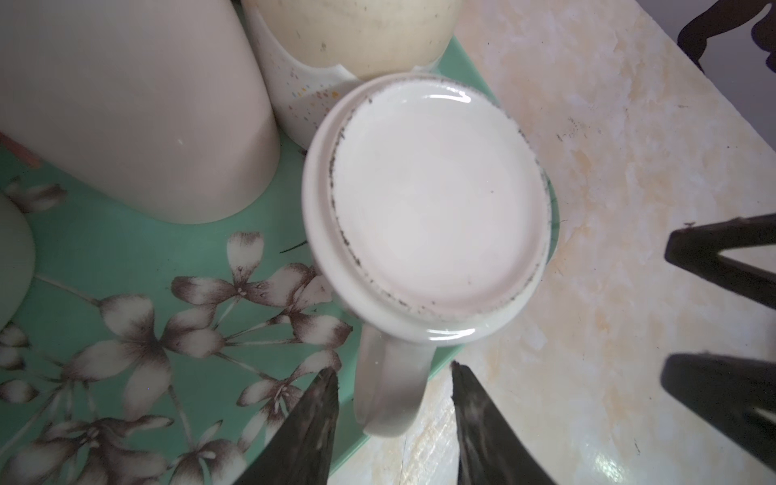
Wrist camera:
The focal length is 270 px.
| measured depth of the shiny white upside-down mug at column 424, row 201 | 8.3 centimetres |
| sideways and up-down fingertip shift to the green tray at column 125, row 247 | left: 12.4 centimetres; up: 2.5 centimetres |
| remaining TCP advance to the green tray | 4.8 centimetres |
| the shiny white upside-down mug height off gripper centerline, wrist view | up: 5.9 centimetres |
